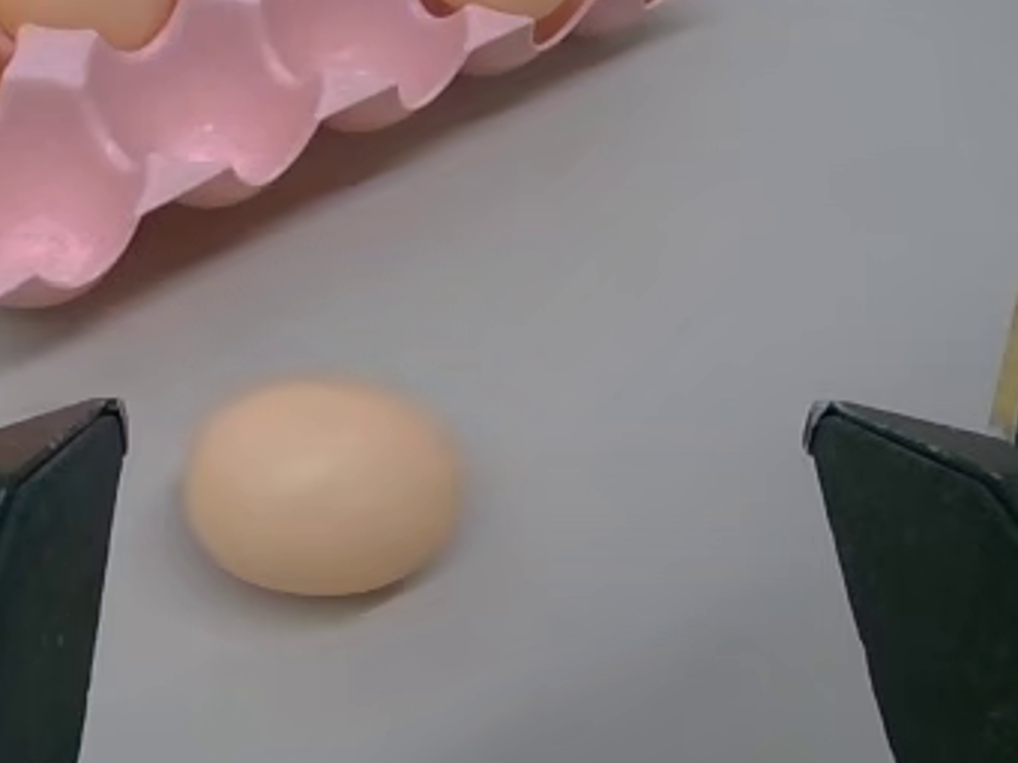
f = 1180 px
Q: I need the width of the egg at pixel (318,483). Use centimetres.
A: Roughly 4.8 cm.
